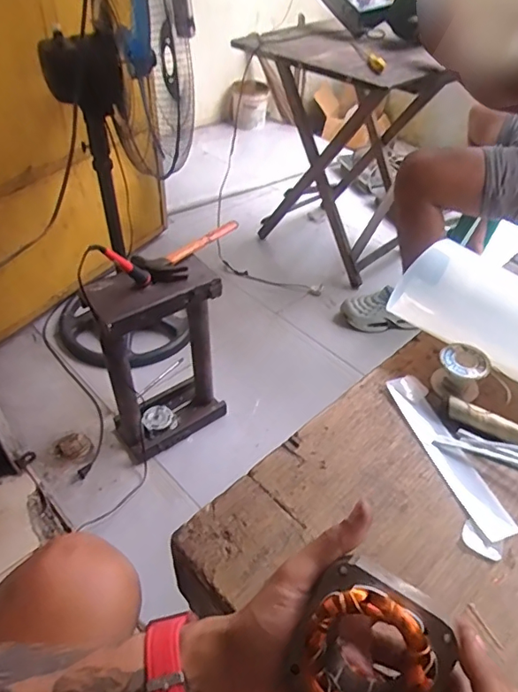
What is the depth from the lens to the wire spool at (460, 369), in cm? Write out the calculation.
Edge pixels: (465, 344), (446, 399)
Actual span parallel to the image plane ≈ 6.2 cm
Span in the image = √((465 − 446)² + (399 − 344)²) = 58 px
Focal length ≈ 500 px
Depth = focal length × actual span / span in the image = 500 × 6.2 / 58 = 53.4 cm
